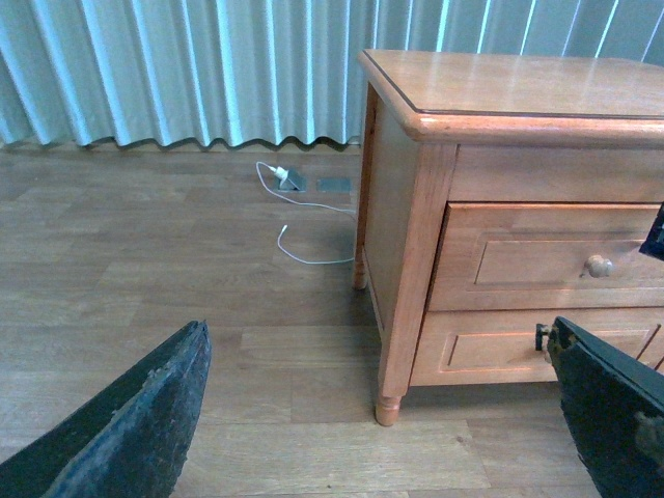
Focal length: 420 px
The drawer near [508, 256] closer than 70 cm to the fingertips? Yes.
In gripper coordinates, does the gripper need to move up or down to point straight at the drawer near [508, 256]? Down.
